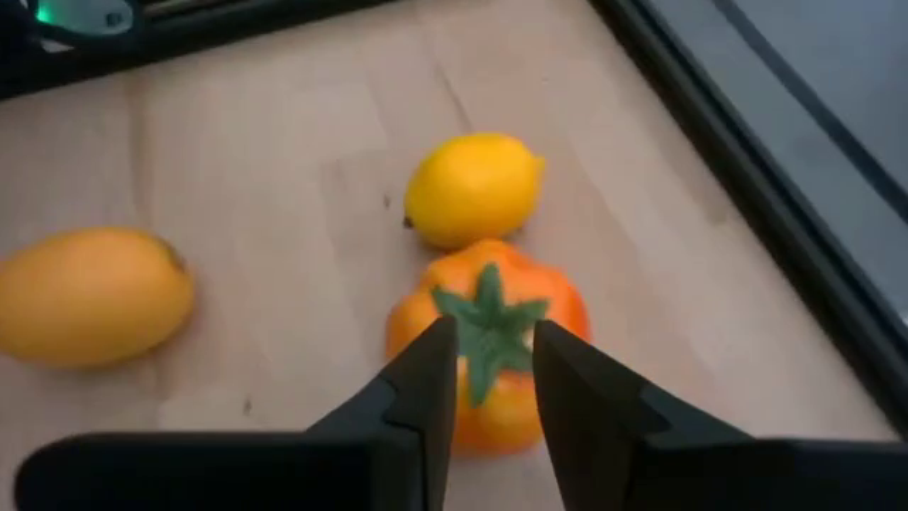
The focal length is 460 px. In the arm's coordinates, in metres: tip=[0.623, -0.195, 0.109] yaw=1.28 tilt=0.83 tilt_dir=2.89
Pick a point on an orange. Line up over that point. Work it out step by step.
Orange: pixel (488, 341)
Where the gripper would land: (497, 375)
Gap right in the image ≈ -0.002 m
Gap up in the image ≈ 0.012 m
Image right, in the arm's axes = (cos(yaw), sin(yaw)) = (cos(1.28), sin(1.28)) = (0.287, 0.958)
Image up, in the arm's axes = (-sin(yaw), cos(yaw)) = (-0.958, 0.287)
Move = gap right × image right + gap up × image up = -0.002 × (0.287, 0.958) + 0.012 × (-0.958, 0.287) = (-0.012, 0.002) m
New position = tip + move = (0.623, -0.195) + (-0.012, 0.002) = (0.611, -0.193) m
Length of the move = √((-0.012)² + 0.002²) = 0.012 m
Lined up before the move (within 0.02 m)? 0.012 < 0.02, so yes
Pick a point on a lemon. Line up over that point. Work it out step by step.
Lemon: pixel (473, 188)
Where the gripper would land: (497, 375)
Gap right in the image ≈ -0.007 m
Gap up in the image ≈ 0.082 m
Image right, in the arm's axes = (cos(yaw), sin(yaw)) = (cos(1.28), sin(1.28)) = (0.287, 0.958)
Image up, in the arm's axes = (-sin(yaw), cos(yaw)) = (-0.958, 0.287)
Move = gap right × image right + gap up × image up = -0.007 × (0.287, 0.958) + 0.082 × (-0.958, 0.287) = (-0.081, 0.017) m
New position = tip + move = (0.623, -0.195) + (-0.081, 0.017) = (0.542, -0.178) m
Length of the move = √((-0.081)² + 0.017²) = 0.083 m
Lined up before the move (within 0.02 m)? 0.083 ≥ 0.02, so no
